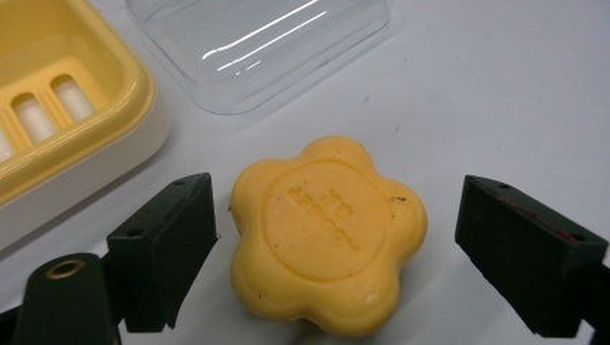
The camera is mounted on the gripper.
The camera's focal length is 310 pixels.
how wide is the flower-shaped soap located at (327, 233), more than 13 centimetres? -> nope
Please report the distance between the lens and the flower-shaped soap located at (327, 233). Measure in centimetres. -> 8.9 centimetres
